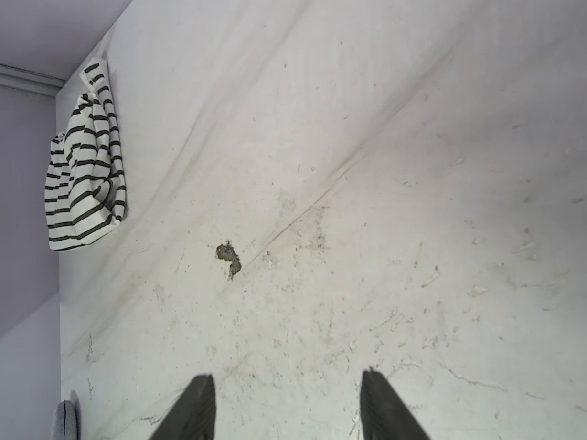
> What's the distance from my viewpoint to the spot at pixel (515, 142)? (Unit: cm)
Estimated at 12.7 cm.
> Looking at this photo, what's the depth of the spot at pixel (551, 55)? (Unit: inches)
I'd say 4.7 in.
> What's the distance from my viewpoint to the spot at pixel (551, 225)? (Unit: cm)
Somewhere near 12.1 cm.
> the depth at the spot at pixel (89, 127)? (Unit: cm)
Roughly 41.1 cm.
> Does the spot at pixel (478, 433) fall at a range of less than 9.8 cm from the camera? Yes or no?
no
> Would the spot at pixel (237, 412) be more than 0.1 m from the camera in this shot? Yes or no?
yes
